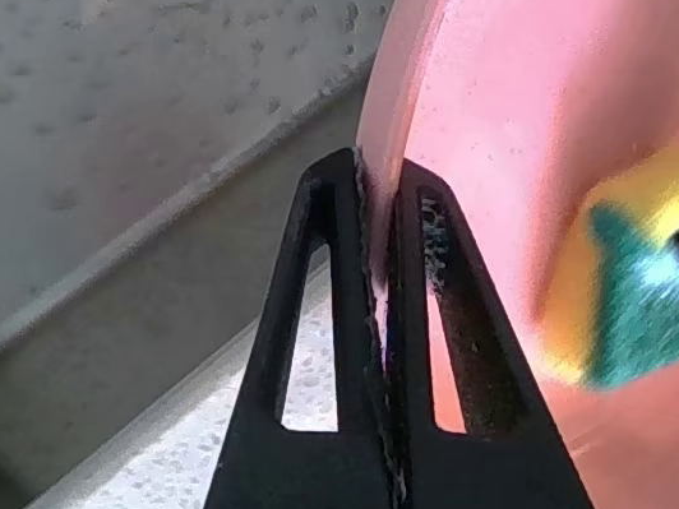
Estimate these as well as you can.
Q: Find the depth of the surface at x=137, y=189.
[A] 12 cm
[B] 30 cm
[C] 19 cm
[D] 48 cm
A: D
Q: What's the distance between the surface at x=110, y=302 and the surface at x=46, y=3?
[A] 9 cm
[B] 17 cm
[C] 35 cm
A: B
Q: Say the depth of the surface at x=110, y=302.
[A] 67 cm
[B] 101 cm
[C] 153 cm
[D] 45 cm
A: D
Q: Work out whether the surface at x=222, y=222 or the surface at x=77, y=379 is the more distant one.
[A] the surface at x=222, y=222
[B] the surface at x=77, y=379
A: A
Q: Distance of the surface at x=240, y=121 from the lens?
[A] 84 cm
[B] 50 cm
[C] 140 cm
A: B
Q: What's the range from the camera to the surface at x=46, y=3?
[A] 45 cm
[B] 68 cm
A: A
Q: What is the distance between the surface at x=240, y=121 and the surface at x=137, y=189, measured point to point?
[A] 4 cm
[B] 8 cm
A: B
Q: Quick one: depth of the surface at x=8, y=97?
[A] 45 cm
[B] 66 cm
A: A
